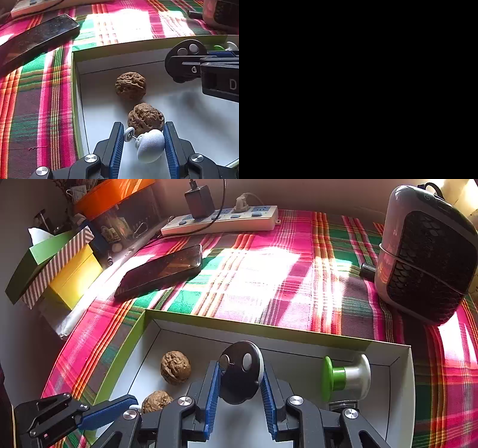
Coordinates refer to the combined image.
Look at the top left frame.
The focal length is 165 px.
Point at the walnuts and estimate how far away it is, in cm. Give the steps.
Position in the image: (130, 86)
Opposite edges: (117, 77), (144, 95)
Apparent span = sqrt((144 - 117)**2 + (95 - 77)**2) = 32 px
Actual span ~ 3.0 cm
Distance from the camera = focal length * actual span / apparent span = 165 * 3.0 / 32 = 15.5 cm
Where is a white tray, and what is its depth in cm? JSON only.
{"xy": [89, 74], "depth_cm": 17.9}
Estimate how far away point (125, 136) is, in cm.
11.9
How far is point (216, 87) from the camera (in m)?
0.080
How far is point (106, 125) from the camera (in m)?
0.142
